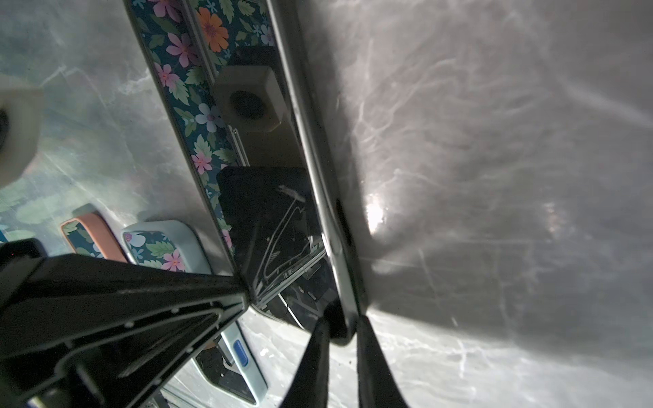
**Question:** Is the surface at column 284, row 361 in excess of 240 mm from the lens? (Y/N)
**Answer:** N.

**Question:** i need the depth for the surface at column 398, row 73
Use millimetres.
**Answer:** About 66 mm.

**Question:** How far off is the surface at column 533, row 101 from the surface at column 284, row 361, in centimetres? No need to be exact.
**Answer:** About 18 cm.

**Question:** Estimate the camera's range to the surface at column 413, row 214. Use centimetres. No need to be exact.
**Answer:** About 8 cm.

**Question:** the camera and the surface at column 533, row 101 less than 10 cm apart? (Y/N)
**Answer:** Y.

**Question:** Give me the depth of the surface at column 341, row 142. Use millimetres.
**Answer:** About 81 mm.

